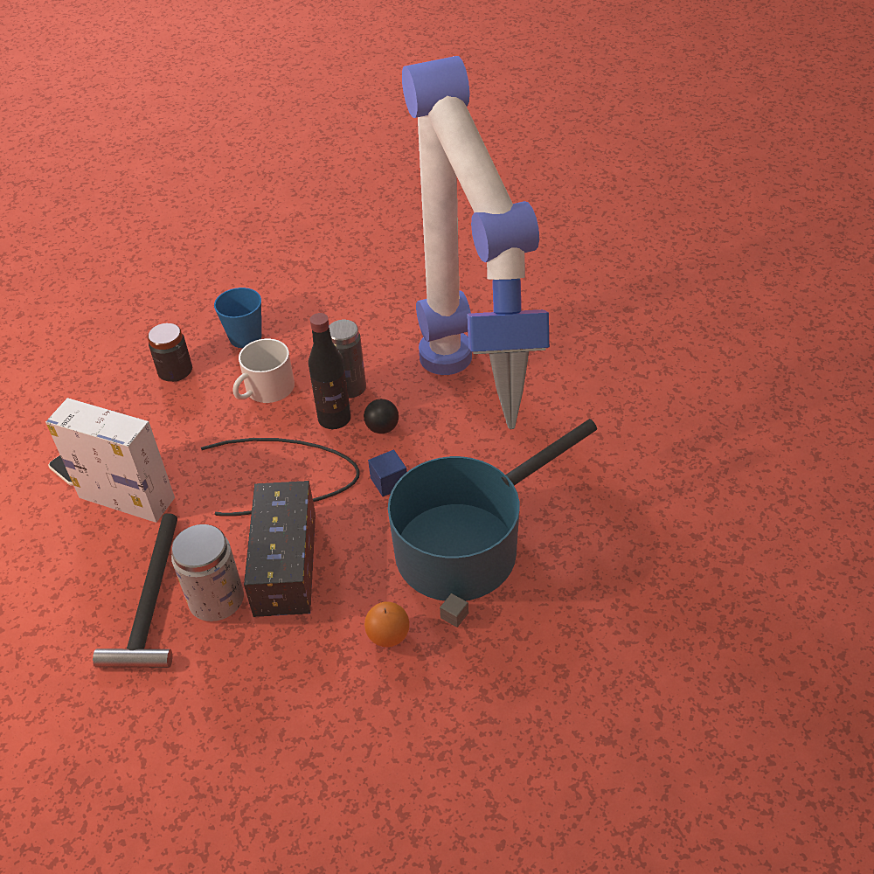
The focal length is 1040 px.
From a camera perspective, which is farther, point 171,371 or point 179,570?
point 171,371

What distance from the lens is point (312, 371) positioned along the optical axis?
1.771 m

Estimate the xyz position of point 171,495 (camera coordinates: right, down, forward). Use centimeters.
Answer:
(-44.5, 9.9, 175.1)

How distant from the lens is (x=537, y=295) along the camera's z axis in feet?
6.876

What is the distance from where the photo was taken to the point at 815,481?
173.4cm

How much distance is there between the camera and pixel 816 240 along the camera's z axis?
2.185 meters

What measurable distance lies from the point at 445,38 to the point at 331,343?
4.875 feet

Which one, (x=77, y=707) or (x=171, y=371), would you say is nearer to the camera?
(x=77, y=707)

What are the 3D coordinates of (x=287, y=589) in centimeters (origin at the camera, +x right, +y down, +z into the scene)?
(-22.2, 22.6, 154.3)

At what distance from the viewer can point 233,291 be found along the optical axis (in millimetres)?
2009

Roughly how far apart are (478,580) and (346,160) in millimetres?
1287

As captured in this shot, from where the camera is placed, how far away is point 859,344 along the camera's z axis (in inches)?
77.15

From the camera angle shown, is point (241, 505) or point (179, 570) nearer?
point (179, 570)

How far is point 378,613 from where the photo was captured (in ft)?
4.976

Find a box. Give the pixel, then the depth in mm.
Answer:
[280, 549], 1572 mm

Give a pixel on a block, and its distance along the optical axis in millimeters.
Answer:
(386, 471), 1721 millimeters

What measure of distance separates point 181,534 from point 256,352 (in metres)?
0.505

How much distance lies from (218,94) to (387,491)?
146.2cm

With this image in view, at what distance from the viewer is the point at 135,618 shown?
1.571m
